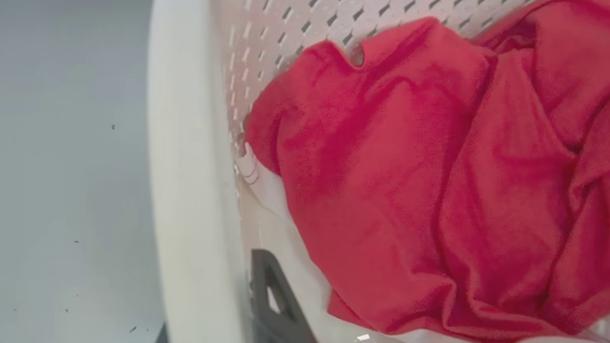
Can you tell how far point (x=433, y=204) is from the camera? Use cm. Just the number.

19.7

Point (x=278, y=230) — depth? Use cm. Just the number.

20.3

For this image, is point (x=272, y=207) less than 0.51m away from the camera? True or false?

true

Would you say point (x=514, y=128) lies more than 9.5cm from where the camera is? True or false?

true

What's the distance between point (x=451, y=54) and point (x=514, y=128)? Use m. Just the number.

0.043

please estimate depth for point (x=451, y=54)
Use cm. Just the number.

19.6

